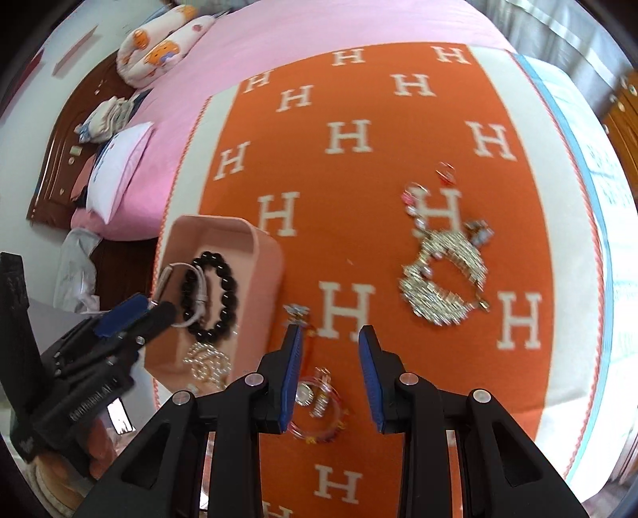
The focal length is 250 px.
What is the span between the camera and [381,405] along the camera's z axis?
0.071 meters

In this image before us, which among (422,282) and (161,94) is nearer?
(422,282)

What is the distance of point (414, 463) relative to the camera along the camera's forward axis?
45 millimetres

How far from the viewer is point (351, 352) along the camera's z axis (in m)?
0.189

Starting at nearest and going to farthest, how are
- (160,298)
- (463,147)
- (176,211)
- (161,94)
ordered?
(463,147), (160,298), (176,211), (161,94)

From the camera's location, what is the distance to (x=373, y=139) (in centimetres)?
21.5

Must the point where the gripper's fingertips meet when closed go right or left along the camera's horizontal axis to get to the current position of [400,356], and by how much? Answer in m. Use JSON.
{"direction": "right", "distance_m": 0.054}

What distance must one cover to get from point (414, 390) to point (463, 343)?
121mm

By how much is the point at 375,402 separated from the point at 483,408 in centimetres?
3.8

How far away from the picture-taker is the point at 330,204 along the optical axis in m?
0.216

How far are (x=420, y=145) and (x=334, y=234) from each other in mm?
121

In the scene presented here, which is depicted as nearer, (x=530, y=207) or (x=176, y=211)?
(x=530, y=207)

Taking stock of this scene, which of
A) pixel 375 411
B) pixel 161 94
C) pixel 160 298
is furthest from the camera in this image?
pixel 161 94

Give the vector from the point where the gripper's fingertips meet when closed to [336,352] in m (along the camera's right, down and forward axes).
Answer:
(0.005, 0.029, 0.064)

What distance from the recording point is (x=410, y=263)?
0.615 feet

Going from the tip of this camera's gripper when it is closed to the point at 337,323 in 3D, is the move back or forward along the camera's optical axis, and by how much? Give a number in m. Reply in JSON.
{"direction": "forward", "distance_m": 0.067}

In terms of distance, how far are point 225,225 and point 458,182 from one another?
216mm

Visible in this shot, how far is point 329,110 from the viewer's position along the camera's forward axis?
0.783 ft

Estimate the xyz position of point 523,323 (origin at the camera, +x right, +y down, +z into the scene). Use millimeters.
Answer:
(158, 42, 150)

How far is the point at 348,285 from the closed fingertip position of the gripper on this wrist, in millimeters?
76

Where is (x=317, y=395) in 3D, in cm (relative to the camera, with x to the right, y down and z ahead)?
(-1.0, 10.4, 18.9)

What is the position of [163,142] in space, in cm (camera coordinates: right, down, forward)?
(-53.9, -42.4, 57.9)

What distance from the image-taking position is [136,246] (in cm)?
104.4

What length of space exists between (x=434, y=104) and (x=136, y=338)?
1.167 feet

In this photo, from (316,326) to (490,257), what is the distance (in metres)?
0.156

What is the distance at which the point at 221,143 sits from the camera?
0.931 ft

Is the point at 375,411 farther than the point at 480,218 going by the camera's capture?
No
